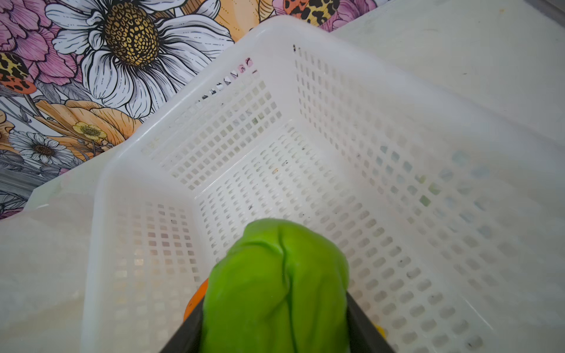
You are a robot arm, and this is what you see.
Please tell me the depth of the spot at <440, 128> as seen from the camera.
A) 5.5cm
B) 10.1cm
C) 18.5cm
B
What's the camera depth reading for the spot at <403, 318>?
A) 15.2cm
B) 9.6cm
C) 6.1cm
D) 24.2cm
A
I wonder if the spot at <388, 31> is further away from the camera than the spot at <414, 319>.
A) No
B) Yes
B
what is distance of the spot at <500, 58> to the camera
A) 73.4cm
B) 20.2cm
C) 10.6cm
D) 38.6cm
B
